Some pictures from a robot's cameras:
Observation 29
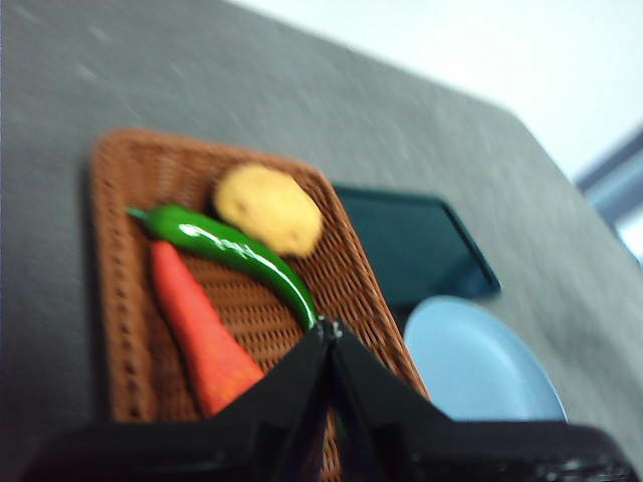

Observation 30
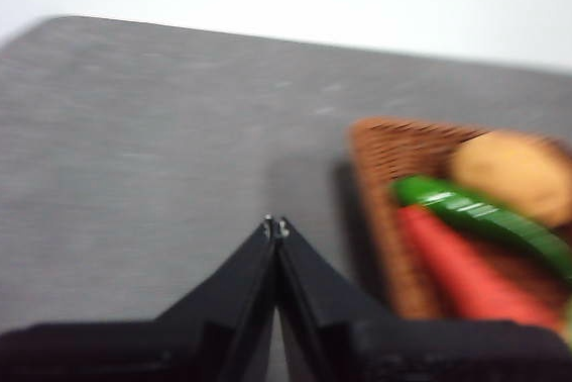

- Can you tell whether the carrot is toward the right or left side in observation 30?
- Right
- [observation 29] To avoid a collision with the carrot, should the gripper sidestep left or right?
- Right
